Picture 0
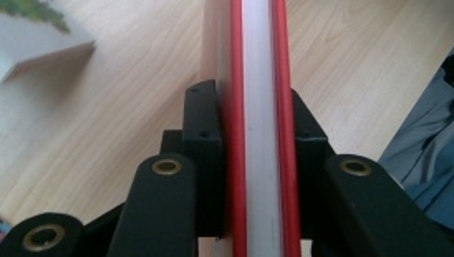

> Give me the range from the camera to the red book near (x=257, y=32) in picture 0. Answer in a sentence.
It's about 8.1 cm away.
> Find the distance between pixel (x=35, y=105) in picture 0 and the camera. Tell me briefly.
29.2 cm.
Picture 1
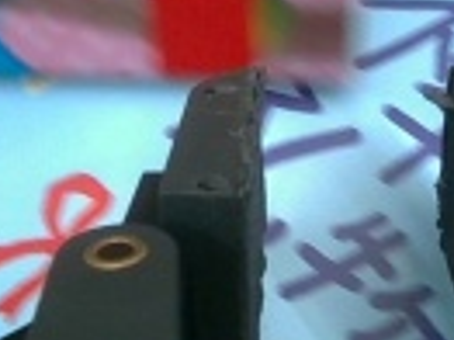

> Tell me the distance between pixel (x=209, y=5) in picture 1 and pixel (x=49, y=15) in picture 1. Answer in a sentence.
I'd say 2.8 cm.
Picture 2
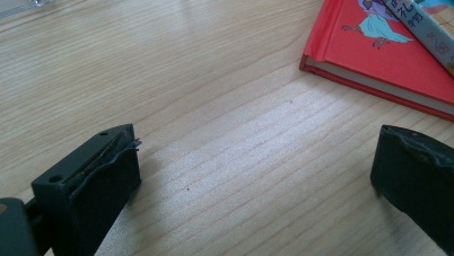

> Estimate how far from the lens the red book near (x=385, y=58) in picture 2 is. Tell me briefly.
10.5 cm, roughly.
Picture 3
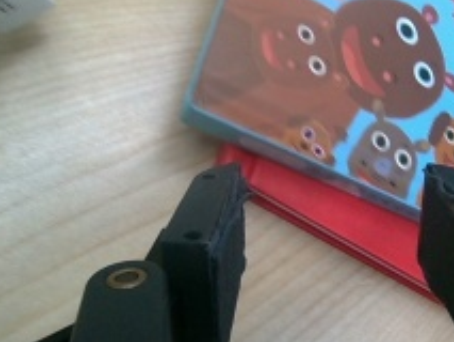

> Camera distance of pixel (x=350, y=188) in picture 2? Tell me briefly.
Roughly 9.3 cm.
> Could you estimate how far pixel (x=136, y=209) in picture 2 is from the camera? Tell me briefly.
Roughly 9.1 cm from the viewpoint.
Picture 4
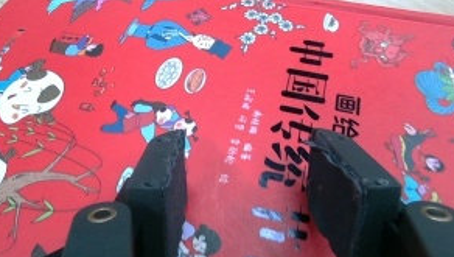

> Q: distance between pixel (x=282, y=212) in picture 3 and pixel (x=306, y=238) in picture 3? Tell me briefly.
Somewhere around 1.2 cm.
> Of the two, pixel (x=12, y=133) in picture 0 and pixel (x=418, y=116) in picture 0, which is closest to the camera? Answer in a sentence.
The nearer one is pixel (x=12, y=133) in picture 0.
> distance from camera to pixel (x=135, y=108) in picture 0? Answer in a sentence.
The depth is 32.0 cm.
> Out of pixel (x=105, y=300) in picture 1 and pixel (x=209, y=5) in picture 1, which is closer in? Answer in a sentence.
Pixel (x=105, y=300) in picture 1 is closer.
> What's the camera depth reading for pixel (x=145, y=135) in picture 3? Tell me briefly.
Depth: 13.4 cm.
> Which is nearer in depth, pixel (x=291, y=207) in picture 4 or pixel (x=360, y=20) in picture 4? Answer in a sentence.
Pixel (x=291, y=207) in picture 4 is the nearer one.
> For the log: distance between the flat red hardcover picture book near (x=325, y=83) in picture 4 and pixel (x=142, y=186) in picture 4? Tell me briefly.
9.5 cm or so.
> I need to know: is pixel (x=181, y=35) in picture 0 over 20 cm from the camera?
yes
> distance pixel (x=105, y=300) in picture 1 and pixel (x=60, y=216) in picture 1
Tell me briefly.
Approximately 6.4 cm.
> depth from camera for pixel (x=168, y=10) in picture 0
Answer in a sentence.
I'd estimate 33.4 cm.
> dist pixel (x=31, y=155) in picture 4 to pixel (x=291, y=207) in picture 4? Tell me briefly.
approx 9.3 cm
